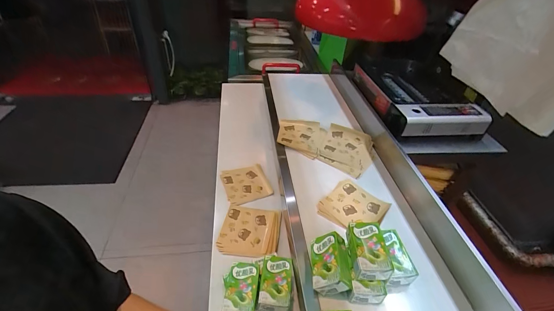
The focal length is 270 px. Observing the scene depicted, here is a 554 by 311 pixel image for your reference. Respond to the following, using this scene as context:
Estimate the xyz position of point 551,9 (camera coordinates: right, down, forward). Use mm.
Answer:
(361, -192, 360)

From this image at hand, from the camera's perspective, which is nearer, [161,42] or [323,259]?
[323,259]

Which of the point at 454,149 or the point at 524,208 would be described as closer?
the point at 454,149

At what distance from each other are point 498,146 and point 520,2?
686mm

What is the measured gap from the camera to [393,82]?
4.030 feet

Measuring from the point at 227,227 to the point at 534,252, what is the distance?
1735 mm

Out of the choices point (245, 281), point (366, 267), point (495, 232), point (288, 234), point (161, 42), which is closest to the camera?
point (366, 267)

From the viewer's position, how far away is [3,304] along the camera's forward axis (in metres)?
0.17

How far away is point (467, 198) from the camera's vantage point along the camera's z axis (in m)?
1.57

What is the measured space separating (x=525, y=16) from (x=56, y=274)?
0.62 meters

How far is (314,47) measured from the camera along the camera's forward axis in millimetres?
2157

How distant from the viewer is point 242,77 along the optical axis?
5.008 ft

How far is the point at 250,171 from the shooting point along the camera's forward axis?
37.85 inches

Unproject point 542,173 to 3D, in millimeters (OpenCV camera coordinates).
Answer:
(1355, 90, 1397)

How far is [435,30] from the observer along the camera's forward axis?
105.6cm

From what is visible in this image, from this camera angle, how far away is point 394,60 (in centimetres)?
118.0

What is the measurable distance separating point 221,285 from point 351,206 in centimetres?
38.0

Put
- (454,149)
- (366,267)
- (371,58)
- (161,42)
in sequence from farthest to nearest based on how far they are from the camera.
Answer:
(161,42) → (371,58) → (454,149) → (366,267)

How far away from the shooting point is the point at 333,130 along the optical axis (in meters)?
0.95

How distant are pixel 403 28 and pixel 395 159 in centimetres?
44.1

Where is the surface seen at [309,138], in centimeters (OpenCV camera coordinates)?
(11.2, -5.9, 94.1)

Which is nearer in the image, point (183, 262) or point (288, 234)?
point (288, 234)

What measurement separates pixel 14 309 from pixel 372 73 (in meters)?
1.29
